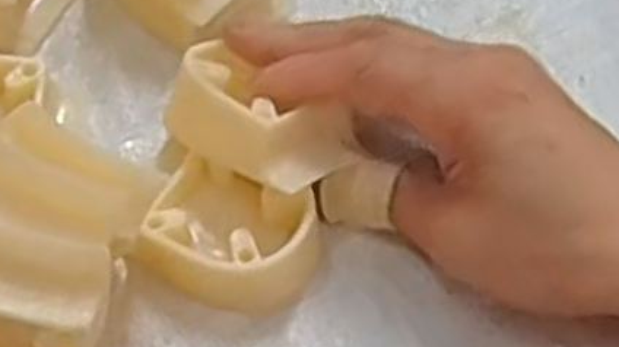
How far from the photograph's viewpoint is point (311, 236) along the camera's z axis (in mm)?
335

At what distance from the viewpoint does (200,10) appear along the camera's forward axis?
36.8 centimetres

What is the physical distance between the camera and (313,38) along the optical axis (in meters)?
0.342

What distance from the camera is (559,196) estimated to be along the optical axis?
0.981 ft

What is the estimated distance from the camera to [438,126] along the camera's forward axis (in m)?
0.304

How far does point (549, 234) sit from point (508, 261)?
14 millimetres

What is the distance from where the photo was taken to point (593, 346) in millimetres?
336

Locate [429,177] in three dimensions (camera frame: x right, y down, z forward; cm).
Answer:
(3.5, 0.1, 32.7)

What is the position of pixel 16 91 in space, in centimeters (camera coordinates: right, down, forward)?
(-9.5, -2.7, 34.7)

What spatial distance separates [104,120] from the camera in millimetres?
366

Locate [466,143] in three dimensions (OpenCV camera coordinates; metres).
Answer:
(0.043, -0.008, 0.303)

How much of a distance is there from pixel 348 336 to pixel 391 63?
8.2 centimetres

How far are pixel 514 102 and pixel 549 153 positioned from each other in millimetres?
17

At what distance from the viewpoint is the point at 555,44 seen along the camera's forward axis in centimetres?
40.1

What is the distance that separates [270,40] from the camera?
0.345 m

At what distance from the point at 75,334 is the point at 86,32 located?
14.4 centimetres

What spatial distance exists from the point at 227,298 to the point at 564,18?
17.2 cm

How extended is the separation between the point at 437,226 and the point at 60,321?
11.0 centimetres
